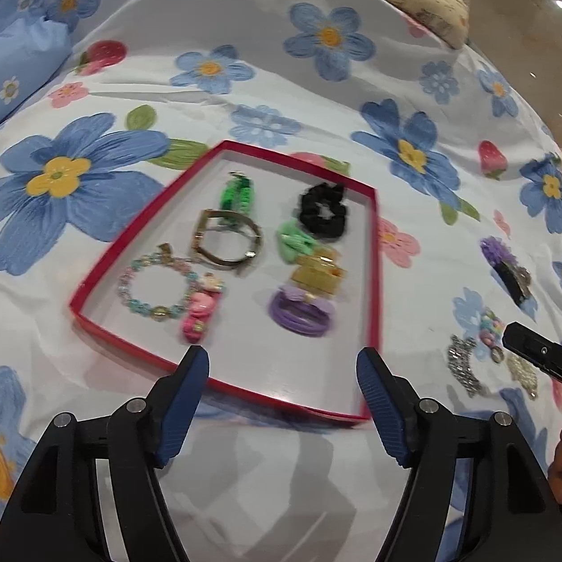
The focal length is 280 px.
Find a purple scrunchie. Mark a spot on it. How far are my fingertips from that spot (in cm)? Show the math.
Where the fingertips would meet: pixel (282, 352), depth ≈ 13.1 cm
Purple scrunchie: pixel (289, 310), depth ≈ 21.3 cm
Forward = object depth - fingertip depth = 21.3 - 13.1 = 8.2 cm
Right of the fingertips ≈ 0.5 cm
Down from the fingertips ≈ -1.2 cm
Distance = sqrt(forward^2 + right^2 + down^2) = sqrt(8.2^2 + 0.5^2 + (-1.2)^2) = 8.3 cm
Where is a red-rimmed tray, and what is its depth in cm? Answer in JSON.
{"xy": [262, 362], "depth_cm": 18.8}
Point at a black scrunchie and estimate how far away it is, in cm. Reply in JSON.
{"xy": [323, 195], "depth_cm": 30.2}
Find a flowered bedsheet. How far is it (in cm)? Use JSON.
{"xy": [323, 76], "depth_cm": 41.2}
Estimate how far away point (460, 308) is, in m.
0.285
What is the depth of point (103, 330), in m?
0.144
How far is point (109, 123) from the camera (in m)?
0.290
